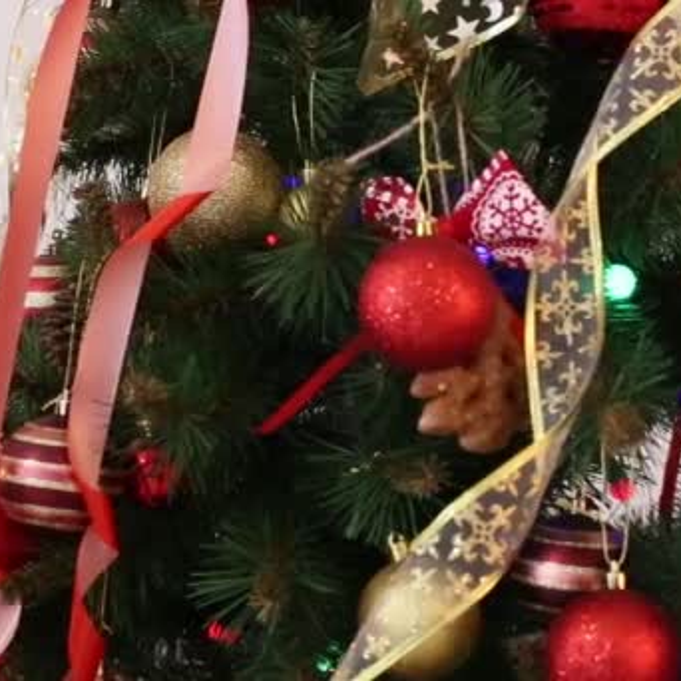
Input: What's the length of the vector from the red and gold striped ball at <44, 478> to the pinecone ornament at <478, 393>?
Output: It comes to 25.0 centimetres.
Input: How far into the scene is the red satin ribbon at <315, 385>, counting from the camera?
Output: I'd say 113.8 centimetres.
Input: What's the camera depth reading for the red glitter bauble at <427, 303>?
Output: Around 104.3 centimetres.
Input: Which is nearest the camera out of the pinecone ornament at <478, 393> and the surface at <58, 279>?
Output: The pinecone ornament at <478, 393> is nearer.
Input: In three-dimensional space, how far apart are the red glitter bauble at <427, 303> and the red satin ribbon at <315, 385>?
Output: About 12.1 centimetres apart.
Input: Taking 80 centimetres as the threshold, is the red and gold striped ball at <44, 478> beyond it from the camera? Reply YES or NO.
Output: YES.
